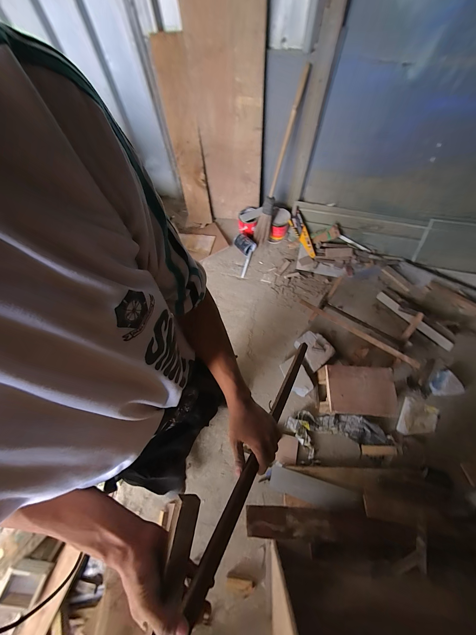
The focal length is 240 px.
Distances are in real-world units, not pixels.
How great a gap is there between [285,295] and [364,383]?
716 mm

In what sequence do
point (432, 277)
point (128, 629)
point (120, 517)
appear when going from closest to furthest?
point (120, 517) < point (128, 629) < point (432, 277)

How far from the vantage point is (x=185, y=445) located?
0.511 metres

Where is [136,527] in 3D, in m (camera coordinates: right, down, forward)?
(-0.148, 0.307, 0.347)

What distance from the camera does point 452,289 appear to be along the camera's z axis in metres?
1.582

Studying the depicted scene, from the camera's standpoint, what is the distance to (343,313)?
1.456 metres

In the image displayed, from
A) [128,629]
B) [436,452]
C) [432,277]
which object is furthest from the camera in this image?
[432,277]

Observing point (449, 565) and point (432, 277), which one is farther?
point (432, 277)

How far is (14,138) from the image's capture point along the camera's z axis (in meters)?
0.129

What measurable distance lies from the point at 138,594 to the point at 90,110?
496mm

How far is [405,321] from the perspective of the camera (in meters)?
1.462

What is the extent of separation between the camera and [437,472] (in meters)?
1.156

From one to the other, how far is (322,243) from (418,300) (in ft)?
2.415

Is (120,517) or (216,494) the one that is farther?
(216,494)

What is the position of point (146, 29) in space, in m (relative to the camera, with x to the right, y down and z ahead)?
(-0.410, -1.296, 1.066)

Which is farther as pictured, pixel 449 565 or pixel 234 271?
pixel 234 271

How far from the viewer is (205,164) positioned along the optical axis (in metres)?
1.534

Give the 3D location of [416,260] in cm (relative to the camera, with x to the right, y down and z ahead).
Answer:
(128.7, -40.9, 170.7)

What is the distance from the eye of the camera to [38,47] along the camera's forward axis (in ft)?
0.463

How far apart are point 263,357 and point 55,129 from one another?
139.7 centimetres

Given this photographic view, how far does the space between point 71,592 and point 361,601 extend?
128.1 cm

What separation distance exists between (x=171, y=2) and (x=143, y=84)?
1.327 feet

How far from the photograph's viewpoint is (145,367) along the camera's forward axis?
9.80 inches
